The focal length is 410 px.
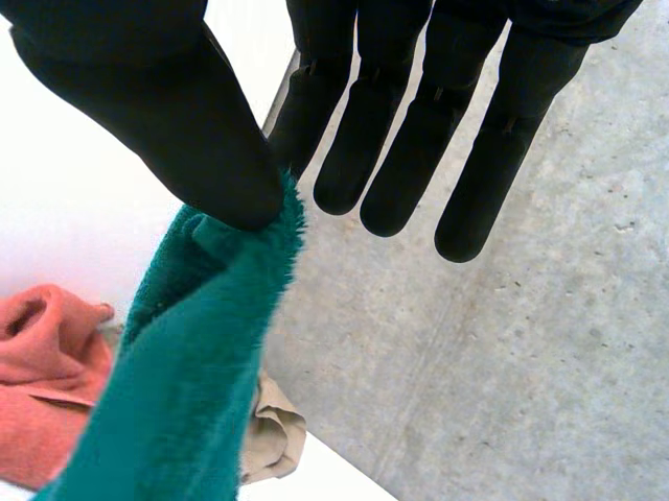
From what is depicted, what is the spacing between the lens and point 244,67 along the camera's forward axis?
0.831 metres

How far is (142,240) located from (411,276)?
1.632 ft

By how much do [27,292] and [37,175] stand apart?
168mm

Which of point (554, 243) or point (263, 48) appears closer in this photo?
point (554, 243)

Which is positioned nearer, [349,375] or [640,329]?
[640,329]

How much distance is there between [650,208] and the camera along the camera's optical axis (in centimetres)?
60.3

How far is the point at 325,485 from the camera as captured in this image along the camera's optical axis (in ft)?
2.177

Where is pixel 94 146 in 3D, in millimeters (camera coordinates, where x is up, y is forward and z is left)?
(153, 621, 359)

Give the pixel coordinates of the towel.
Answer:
(179,419)

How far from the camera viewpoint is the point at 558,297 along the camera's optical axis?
64.3cm

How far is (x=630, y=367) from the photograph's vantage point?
1.929ft

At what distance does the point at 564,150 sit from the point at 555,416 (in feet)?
1.381

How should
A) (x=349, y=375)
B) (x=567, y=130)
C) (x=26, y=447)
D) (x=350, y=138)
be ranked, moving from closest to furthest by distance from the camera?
(x=350, y=138) → (x=26, y=447) → (x=567, y=130) → (x=349, y=375)

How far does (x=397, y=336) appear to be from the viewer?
758 millimetres

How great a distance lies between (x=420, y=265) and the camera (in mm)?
755

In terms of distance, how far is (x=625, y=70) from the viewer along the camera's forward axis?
64.1 cm

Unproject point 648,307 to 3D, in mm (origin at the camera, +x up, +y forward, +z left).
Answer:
(-87, 588, -458)

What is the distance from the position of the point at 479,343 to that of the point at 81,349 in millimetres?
643
